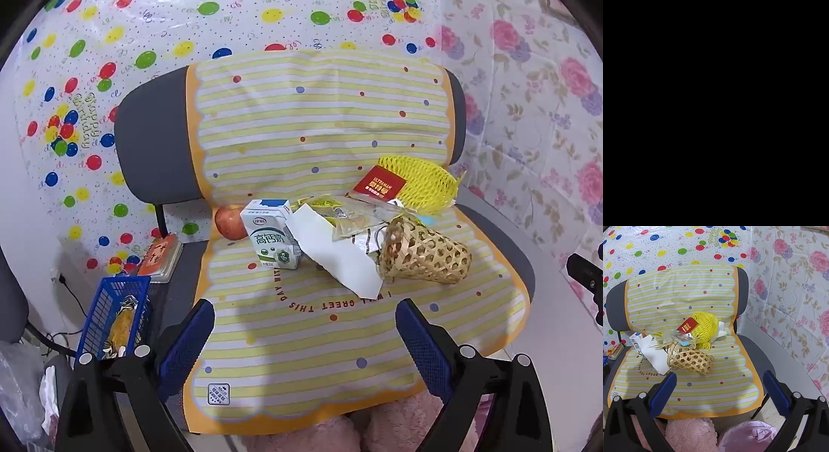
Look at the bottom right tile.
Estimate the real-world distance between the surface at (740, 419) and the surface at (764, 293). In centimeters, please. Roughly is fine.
86 centimeters

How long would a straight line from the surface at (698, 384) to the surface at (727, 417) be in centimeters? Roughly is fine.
50 centimeters

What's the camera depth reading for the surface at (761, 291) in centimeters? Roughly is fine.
62 centimeters

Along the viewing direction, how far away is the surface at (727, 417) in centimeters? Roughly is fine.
58 centimeters

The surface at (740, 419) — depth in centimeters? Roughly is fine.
56 centimeters

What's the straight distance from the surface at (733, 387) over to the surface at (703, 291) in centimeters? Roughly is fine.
41 centimeters

